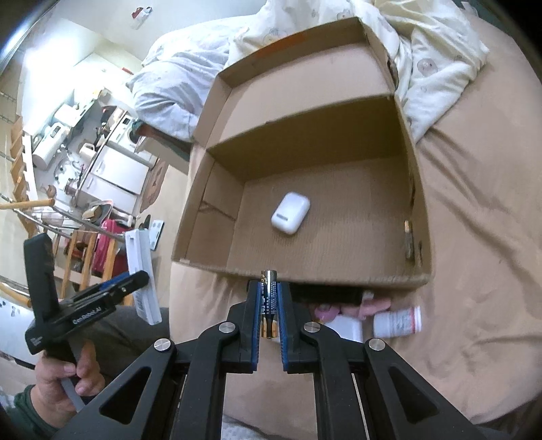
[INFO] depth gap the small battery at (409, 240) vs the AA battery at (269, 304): 82mm
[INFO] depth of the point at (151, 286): 221mm
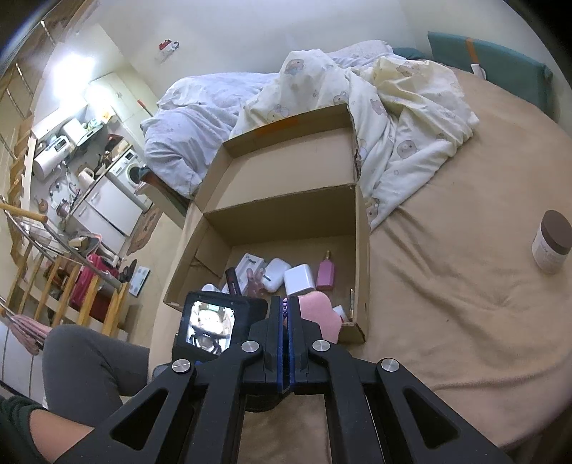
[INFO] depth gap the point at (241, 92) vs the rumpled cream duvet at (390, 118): 421mm
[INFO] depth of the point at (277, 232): 386mm
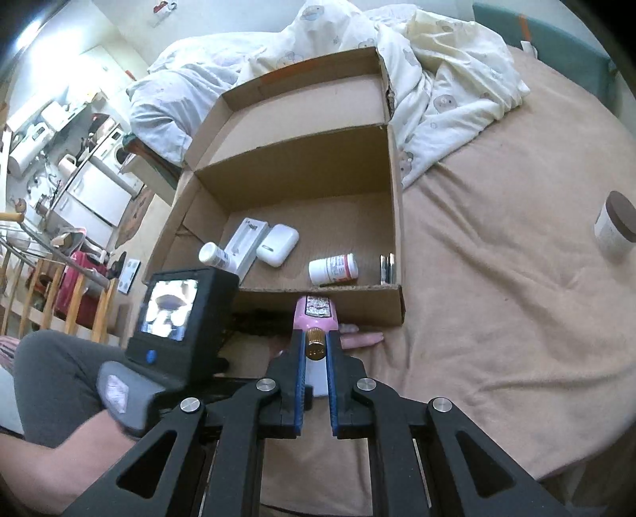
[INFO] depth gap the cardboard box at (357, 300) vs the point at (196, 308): 29mm
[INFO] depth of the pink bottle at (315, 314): 132mm
